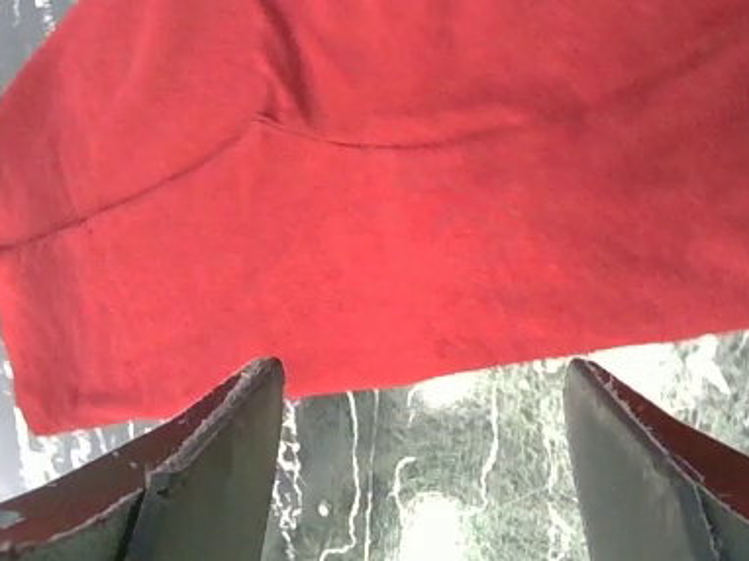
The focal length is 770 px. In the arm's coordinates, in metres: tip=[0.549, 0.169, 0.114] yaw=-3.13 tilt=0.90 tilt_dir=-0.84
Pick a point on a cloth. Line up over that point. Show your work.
Cloth: at (444, 85)
Where the gripper would land: (641, 278)
Gap right in the picture ≈ -0.065 m
Gap up in the picture ≈ 0.055 m
Picture right, in the arm's axes = (cos(yaw), sin(yaw)) = (cos(-3.13), sin(-3.13)) = (-1.000, -0.012)
Picture up, in the arm's axes = (-sin(yaw), cos(yaw)) = (0.012, -1.000)
Move = gap right · picture right + gap up · picture up = -0.065 · (-1.000, -0.012) + 0.055 · (0.012, -1.000) = (0.066, -0.054) m
New position = tip + move = (0.549, 0.169) + (0.066, -0.054) = (0.615, 0.115) m
Distance to move = √(0.066² + (-0.054)²) = 0.085 m
Lined up already (within 0.02 m)? 0.085 ≥ 0.02, so no
